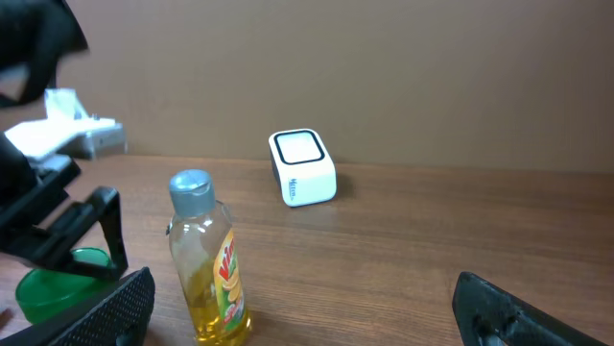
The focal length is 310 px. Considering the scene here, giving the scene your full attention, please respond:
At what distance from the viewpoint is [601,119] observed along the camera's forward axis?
1.647 ft

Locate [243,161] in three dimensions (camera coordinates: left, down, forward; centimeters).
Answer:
(13.0, -2.2, 66.8)

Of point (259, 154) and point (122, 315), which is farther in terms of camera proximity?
point (259, 154)

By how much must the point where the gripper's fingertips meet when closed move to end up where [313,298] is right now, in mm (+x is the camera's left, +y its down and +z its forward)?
(-10, 98, 233)

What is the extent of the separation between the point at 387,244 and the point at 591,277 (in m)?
0.216

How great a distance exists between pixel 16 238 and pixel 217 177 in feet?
1.380

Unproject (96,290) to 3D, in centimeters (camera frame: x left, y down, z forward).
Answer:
(16.1, 9.2, 23.9)

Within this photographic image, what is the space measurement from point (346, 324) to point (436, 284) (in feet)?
0.371

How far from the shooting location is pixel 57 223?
0.202 metres

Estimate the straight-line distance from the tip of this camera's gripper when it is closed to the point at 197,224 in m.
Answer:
0.152

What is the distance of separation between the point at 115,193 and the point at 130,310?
0.175m

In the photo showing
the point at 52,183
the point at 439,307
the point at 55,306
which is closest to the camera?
the point at 52,183

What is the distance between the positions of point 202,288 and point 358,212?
28.2 centimetres

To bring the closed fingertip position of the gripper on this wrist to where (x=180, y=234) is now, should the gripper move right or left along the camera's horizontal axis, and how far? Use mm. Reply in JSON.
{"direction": "left", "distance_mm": 90}

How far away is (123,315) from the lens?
0.260ft

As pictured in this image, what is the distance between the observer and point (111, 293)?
7.5 cm

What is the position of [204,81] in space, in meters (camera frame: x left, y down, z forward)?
(0.197, -0.181, 0.618)

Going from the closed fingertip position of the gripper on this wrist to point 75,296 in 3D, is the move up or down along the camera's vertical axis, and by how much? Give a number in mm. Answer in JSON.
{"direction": "down", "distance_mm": 58}

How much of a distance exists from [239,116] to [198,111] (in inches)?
3.63

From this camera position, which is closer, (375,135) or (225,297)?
(225,297)

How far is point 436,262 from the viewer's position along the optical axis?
36.7cm

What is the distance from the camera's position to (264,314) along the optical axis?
0.311 meters

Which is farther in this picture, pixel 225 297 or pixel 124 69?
pixel 124 69

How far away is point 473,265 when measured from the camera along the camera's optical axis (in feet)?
1.178

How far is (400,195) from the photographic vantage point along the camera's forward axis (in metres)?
0.508

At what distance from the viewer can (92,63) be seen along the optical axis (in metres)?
0.653

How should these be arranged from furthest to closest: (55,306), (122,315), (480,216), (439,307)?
(480,216) > (439,307) > (55,306) > (122,315)
